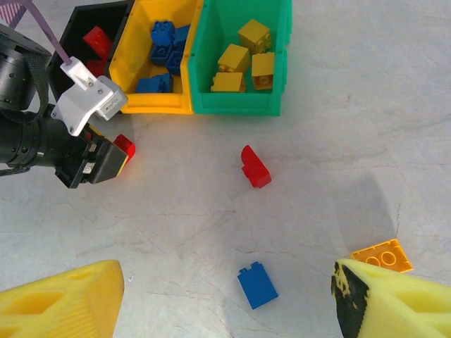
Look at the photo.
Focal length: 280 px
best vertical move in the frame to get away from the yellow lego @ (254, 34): down
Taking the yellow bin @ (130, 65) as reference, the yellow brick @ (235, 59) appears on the right side in the photo.
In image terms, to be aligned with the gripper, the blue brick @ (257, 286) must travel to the left.
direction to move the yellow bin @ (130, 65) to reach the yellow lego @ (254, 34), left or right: right
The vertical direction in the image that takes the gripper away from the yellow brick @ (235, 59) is down.
